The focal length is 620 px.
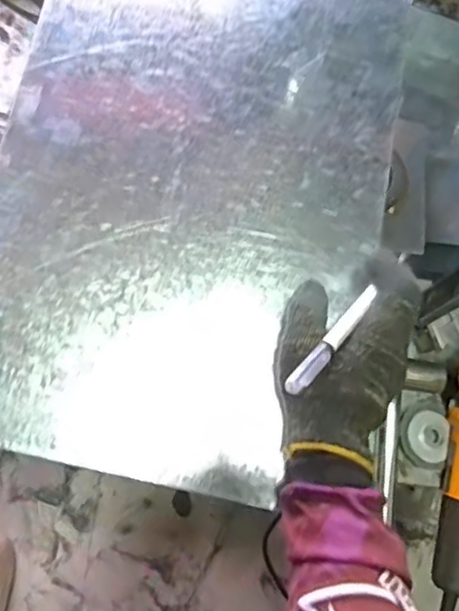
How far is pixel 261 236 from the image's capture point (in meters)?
0.553

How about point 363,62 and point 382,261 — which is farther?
point 363,62

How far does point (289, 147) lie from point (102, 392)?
0.915 ft

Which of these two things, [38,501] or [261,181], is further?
[38,501]

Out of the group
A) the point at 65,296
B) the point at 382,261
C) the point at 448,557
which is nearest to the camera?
the point at 382,261

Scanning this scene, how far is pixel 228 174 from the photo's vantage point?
0.564 metres

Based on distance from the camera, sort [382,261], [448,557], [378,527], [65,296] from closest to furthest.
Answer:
[378,527] → [382,261] → [65,296] → [448,557]

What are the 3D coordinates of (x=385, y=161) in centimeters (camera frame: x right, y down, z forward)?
(13.8, -13.0, 56.4)

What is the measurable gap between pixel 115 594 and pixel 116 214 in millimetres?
933

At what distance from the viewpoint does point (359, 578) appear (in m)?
0.398

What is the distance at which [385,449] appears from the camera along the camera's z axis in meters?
0.766

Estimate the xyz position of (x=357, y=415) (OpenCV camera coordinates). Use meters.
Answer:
(0.089, 0.076, 0.451)

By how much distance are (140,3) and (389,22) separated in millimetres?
243

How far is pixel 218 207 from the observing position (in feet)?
1.829

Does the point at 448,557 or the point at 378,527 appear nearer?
the point at 378,527

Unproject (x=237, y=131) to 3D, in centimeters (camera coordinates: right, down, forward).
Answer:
(0.7, -16.3, 57.2)

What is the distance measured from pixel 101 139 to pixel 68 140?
32 millimetres

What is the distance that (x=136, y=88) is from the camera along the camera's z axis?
573 mm

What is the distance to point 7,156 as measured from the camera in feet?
1.816

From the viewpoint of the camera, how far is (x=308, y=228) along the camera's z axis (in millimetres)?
555

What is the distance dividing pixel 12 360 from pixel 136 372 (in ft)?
0.351

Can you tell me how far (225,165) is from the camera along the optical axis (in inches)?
22.28

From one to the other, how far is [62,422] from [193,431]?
0.111m
